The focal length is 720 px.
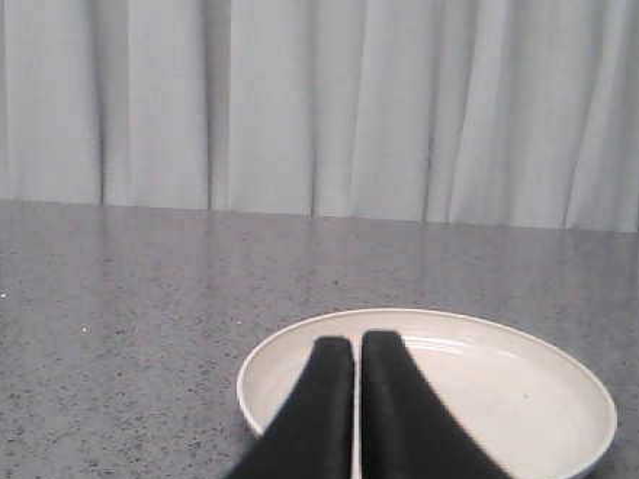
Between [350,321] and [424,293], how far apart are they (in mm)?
138

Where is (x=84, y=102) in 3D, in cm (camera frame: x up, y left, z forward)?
(15.3, 26.1, 81.1)

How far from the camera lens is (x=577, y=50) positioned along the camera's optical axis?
755 mm

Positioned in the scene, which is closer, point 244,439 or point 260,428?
point 260,428

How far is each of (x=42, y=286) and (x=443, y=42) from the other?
1.555 ft

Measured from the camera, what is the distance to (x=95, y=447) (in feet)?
1.234

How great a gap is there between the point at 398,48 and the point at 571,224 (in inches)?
10.96

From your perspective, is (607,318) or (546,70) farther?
(546,70)

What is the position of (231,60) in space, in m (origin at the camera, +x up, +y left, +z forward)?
(0.194, 0.095, 0.774)

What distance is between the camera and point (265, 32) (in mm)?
765

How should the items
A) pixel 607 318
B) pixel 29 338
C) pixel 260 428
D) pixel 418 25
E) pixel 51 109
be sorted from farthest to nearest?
1. pixel 51 109
2. pixel 418 25
3. pixel 607 318
4. pixel 29 338
5. pixel 260 428

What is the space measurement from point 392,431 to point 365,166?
28.51 inches

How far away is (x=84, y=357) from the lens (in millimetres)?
470

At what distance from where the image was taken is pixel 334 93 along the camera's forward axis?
79.8 cm

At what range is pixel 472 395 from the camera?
0.417m

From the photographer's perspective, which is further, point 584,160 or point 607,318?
point 584,160

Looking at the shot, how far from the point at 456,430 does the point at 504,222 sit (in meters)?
0.751

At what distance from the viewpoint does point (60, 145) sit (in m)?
0.824

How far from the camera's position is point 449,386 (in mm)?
425

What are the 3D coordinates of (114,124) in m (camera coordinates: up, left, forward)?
(0.132, 0.233, 0.828)

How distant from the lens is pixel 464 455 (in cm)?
8.1

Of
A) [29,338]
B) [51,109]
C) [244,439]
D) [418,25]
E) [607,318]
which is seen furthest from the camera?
[51,109]

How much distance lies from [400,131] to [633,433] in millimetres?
461
